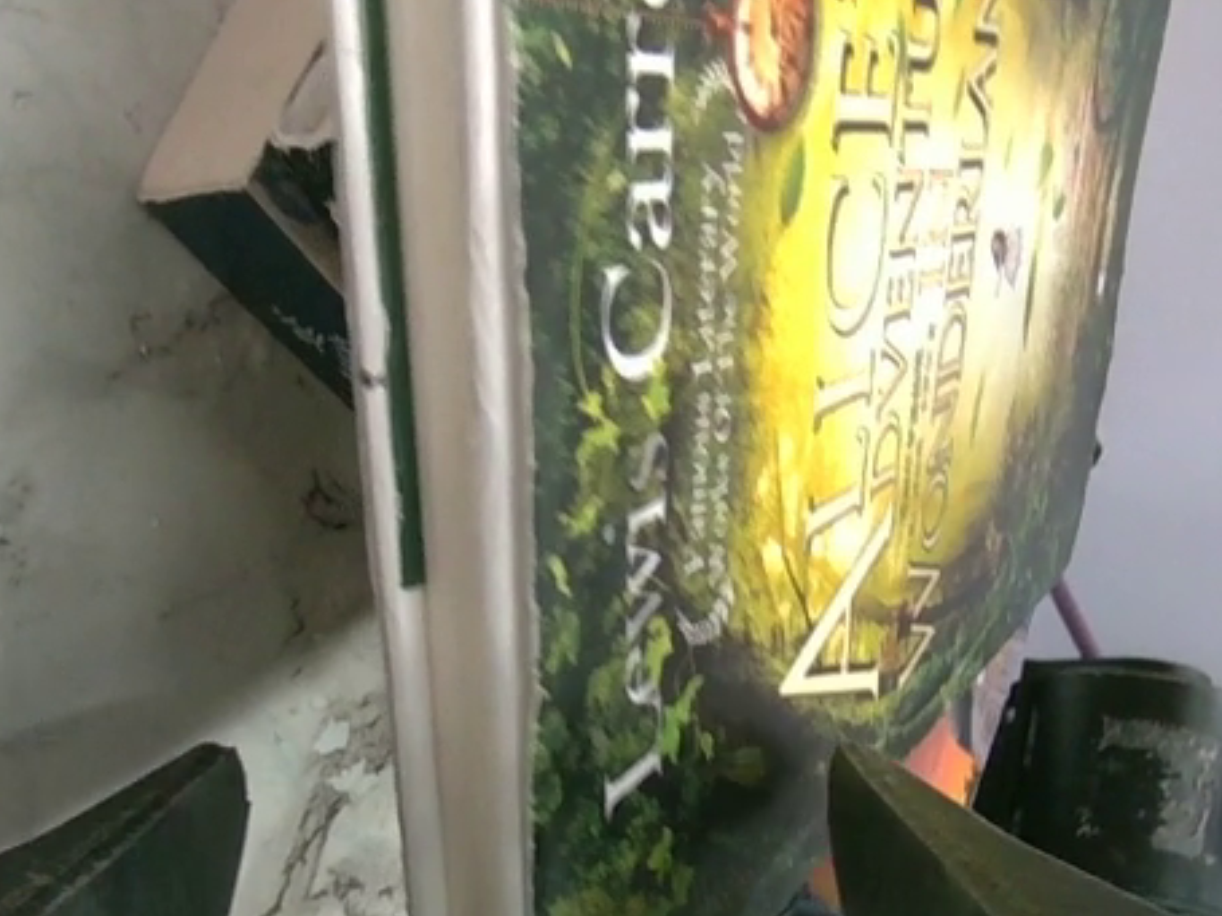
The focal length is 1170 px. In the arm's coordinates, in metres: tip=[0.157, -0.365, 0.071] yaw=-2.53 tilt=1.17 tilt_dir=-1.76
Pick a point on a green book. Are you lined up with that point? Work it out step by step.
Green book: pixel (739, 186)
Where the gripper would land if lowered straight down: (203, 712)
Error right in the picture ≈ -0.018 m (measured in the arm's xy plane; from this camera angle, the point appears right of the landing spot)
Error up in the picture ≈ 0.064 m
Picture right, in the arm's axes = (cos(yaw), sin(yaw)) = (cos(-2.53), sin(-2.53)) = (-0.819, -0.574)
Picture up, in the arm's axes = (-sin(yaw), cos(yaw)) = (0.574, -0.819)
Move = error right × picture right + error up × picture up = -0.018 × (-0.819, -0.574) + 0.064 × (0.574, -0.819) = (0.051, -0.042) m
Target = tip + move = (0.157, -0.365) + (0.051, -0.042) = (0.208, -0.407) m
Distance to move = √(0.051² + (-0.042)²) = 0.066 m
Lined up (within 0.02 m)? 0.066 ≥ 0.02, so no
